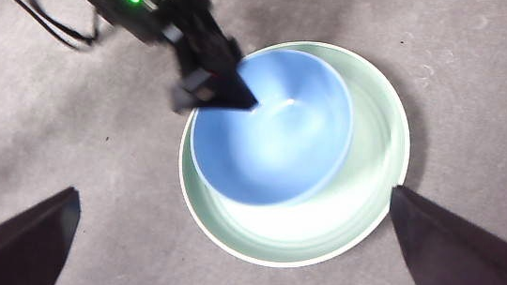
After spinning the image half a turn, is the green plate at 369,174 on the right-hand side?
no
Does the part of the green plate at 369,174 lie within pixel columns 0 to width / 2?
no
